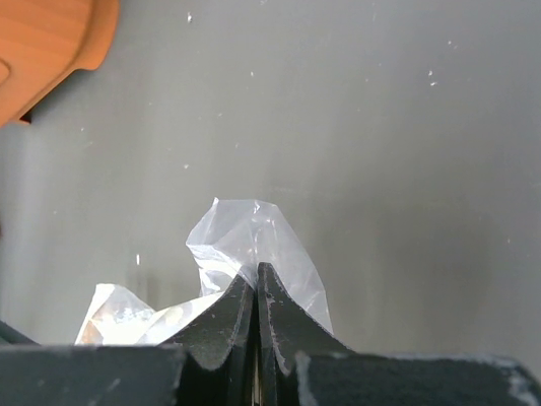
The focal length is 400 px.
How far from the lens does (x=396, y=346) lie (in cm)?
19.3

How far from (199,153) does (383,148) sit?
131 mm

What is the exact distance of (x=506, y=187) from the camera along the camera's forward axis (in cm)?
16.8

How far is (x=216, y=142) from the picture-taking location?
0.877 feet

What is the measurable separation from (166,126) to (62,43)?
111mm

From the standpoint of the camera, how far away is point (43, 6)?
11.30 inches

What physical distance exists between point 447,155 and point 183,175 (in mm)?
177

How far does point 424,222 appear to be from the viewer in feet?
0.614

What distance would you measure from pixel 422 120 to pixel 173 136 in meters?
0.178

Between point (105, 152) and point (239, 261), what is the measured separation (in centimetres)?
24.0

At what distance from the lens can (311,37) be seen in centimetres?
22.7

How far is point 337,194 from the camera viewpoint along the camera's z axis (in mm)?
214

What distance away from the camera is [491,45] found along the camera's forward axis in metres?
0.173

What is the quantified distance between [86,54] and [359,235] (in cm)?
28.0

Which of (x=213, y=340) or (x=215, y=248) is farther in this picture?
(x=215, y=248)

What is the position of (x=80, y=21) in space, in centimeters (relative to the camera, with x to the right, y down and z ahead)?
(-14.9, -14.2, 31.2)

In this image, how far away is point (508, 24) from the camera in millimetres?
170

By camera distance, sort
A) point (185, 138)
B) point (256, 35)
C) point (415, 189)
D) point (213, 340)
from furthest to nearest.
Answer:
point (185, 138) > point (256, 35) > point (415, 189) > point (213, 340)

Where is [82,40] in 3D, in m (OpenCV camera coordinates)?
(-0.152, -0.132, 0.323)

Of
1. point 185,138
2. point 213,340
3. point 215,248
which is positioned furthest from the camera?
point 185,138

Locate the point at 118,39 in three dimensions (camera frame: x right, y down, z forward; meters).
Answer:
(-0.129, -0.139, 0.338)

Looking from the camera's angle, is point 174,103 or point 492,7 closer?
point 492,7

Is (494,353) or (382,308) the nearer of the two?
(494,353)
